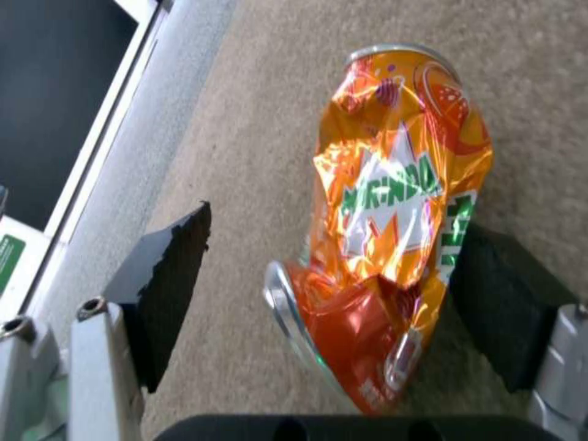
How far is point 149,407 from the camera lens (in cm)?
28.2

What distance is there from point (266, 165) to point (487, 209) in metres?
0.189

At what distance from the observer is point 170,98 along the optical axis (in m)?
0.857

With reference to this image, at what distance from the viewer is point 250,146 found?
315 mm

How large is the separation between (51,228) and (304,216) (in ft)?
19.753

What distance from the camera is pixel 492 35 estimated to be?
0.464ft

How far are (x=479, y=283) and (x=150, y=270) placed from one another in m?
0.103

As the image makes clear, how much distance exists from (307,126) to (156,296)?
0.177 metres

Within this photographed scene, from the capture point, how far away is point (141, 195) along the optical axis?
716 millimetres

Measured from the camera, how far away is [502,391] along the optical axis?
96 mm

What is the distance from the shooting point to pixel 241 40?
1.572 ft

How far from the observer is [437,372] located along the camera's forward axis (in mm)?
112

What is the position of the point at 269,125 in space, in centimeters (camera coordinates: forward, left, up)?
(29.5, 2.4, 7.2)

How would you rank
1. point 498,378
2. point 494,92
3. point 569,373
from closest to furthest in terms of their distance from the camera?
point 569,373 < point 498,378 < point 494,92

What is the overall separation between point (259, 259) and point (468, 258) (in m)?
0.156

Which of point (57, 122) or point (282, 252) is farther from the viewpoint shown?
point (57, 122)

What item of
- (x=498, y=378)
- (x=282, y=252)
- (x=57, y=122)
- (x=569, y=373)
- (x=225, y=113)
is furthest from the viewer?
(x=57, y=122)

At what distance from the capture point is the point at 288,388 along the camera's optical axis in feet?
0.543

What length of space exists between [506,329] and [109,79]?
6219 millimetres

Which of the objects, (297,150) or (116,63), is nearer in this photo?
(297,150)

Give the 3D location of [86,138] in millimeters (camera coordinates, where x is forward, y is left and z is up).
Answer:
(4964, 3472, 1047)

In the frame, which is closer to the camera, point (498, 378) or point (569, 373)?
point (569, 373)

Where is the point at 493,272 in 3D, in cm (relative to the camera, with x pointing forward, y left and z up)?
(8.9, -6.0, -1.2)
